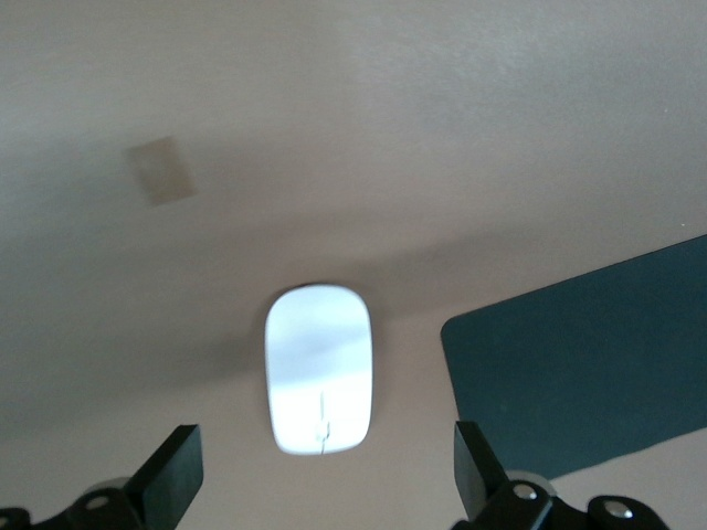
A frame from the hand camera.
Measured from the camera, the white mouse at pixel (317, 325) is 24.2 cm away.
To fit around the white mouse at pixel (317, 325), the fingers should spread 6.0 cm.
